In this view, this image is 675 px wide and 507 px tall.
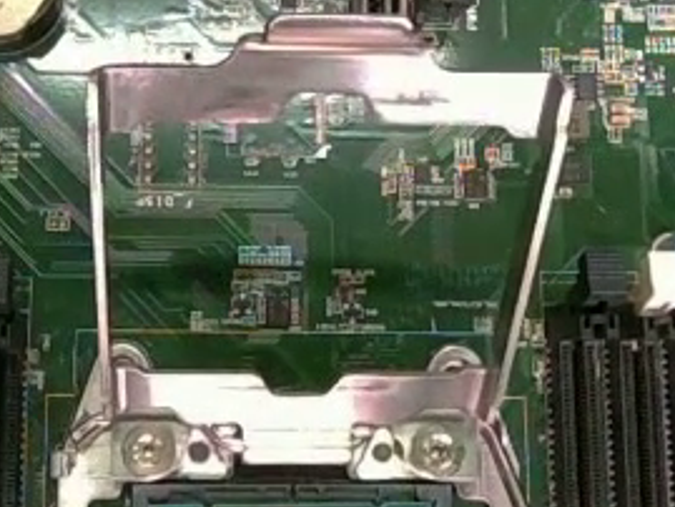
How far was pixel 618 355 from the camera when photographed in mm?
171

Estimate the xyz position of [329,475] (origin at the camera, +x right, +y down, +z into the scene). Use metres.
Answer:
(-0.002, 0.036, 0.162)

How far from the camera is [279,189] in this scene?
0.172 m

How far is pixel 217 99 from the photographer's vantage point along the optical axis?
0.410 feet

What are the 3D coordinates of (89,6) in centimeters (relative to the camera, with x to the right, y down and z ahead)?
(-4.4, -4.4, 17.1)

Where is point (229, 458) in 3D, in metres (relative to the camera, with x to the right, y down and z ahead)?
(-0.017, 0.033, 0.158)

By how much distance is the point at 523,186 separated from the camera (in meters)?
0.178

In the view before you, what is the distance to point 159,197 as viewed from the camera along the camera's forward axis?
0.168m

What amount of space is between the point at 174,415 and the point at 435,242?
54mm

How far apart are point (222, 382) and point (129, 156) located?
0.042 m

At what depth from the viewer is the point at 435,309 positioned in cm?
17.2

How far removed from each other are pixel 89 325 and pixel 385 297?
1.98 inches

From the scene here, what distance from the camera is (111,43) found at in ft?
0.561

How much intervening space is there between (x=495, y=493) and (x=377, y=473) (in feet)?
0.068

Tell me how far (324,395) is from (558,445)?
4.1cm

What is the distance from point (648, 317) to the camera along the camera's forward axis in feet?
0.542

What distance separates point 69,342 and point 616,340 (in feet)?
0.296

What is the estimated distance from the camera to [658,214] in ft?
0.593
